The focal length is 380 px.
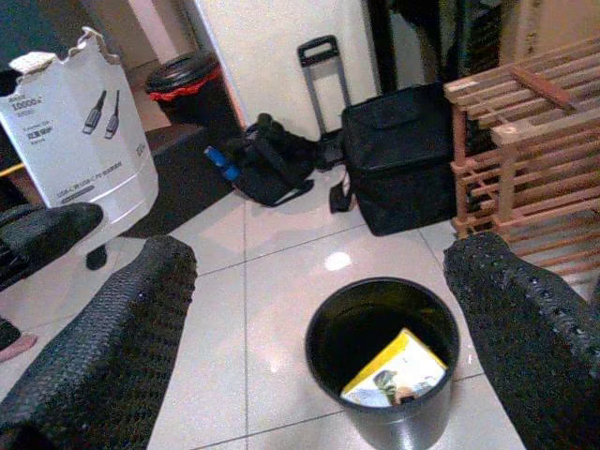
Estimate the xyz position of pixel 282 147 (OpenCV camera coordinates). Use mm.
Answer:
(-57, -245, 1290)

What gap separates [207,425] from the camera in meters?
0.838

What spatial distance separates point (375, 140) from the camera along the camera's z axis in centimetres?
108.5

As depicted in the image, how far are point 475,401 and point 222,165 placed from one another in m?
1.002

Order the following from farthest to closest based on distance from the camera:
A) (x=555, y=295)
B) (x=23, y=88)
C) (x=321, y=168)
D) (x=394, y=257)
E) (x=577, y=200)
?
(x=321, y=168)
(x=394, y=257)
(x=577, y=200)
(x=23, y=88)
(x=555, y=295)

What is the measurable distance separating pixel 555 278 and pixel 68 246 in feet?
0.777

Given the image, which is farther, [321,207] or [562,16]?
[321,207]

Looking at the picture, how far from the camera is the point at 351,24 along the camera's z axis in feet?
4.200

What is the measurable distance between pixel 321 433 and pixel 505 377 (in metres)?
0.782

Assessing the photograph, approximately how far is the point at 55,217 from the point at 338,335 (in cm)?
60.3

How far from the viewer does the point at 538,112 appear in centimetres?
61.8

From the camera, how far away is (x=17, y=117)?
198 mm

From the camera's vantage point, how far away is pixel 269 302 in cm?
104.2

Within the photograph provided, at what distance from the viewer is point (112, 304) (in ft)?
0.212

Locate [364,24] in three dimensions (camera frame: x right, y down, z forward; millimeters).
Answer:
(218, -656, 1281)

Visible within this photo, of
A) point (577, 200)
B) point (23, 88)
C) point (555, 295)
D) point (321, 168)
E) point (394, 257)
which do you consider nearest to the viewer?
point (555, 295)

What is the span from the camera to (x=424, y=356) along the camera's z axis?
2.214 feet

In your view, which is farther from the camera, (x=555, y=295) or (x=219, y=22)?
(x=219, y=22)

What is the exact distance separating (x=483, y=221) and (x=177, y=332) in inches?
36.99

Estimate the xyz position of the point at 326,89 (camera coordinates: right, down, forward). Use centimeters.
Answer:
(9.9, -47.7, 139.3)

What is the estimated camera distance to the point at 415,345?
68.7cm

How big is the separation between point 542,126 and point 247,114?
1073 millimetres

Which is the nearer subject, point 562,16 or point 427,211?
point 562,16
